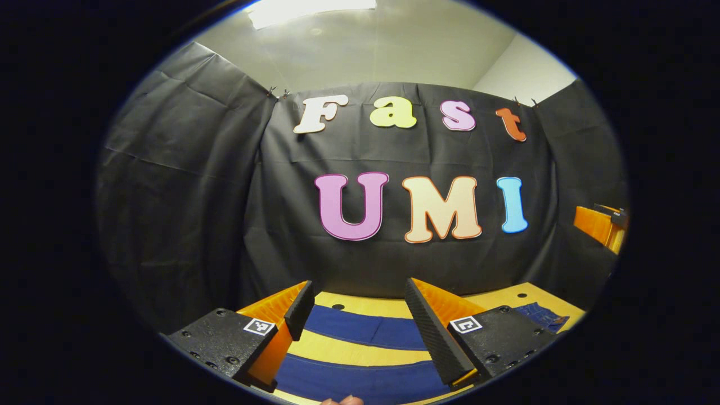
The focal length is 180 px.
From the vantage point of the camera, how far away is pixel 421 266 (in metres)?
0.739

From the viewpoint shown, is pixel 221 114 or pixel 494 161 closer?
pixel 221 114

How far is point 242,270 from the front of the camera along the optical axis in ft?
2.631

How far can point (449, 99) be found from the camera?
0.881 m

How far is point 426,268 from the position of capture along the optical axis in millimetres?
734

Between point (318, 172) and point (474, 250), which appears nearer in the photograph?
point (474, 250)

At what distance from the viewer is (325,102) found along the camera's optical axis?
0.942 meters

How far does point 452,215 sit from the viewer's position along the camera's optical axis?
2.418 feet

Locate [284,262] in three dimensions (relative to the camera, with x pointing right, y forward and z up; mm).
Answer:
(-408, 870, -351)

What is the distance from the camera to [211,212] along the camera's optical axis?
24.61 inches

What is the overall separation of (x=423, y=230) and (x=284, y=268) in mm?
751

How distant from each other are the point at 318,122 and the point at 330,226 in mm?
683

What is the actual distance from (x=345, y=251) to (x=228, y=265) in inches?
24.81

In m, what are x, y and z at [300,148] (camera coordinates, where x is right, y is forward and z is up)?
(-0.329, 0.911, 0.358)

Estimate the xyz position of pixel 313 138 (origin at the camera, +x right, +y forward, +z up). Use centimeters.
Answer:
(-25.7, 91.5, 42.9)

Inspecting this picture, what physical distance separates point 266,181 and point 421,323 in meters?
1.019

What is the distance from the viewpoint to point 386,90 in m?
0.928

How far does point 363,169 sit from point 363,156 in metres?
0.083

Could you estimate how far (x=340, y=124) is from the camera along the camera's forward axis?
36.10 inches

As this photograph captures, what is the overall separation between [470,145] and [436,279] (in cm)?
81.0
